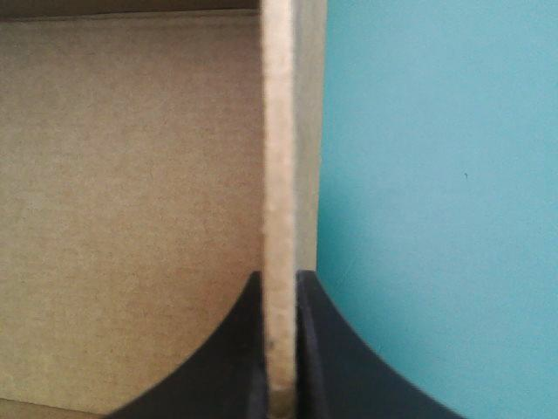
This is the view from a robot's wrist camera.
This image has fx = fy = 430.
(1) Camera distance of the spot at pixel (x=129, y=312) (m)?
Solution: Looks like 0.180 m.
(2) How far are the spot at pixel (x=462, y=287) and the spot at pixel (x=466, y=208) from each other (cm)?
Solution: About 5.0 cm, straight-line.
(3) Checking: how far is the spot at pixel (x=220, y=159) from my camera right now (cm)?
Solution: Depth: 17.4 cm.
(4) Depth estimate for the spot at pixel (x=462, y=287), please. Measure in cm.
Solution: 26.7 cm, roughly.
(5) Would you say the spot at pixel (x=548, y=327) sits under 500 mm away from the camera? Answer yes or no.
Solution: Yes
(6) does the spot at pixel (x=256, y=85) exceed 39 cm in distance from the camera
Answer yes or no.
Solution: No
